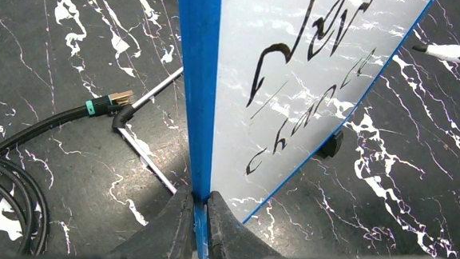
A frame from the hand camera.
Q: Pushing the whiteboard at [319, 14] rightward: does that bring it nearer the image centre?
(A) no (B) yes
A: (A)
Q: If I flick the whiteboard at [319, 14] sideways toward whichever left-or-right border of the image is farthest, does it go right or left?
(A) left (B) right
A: (A)
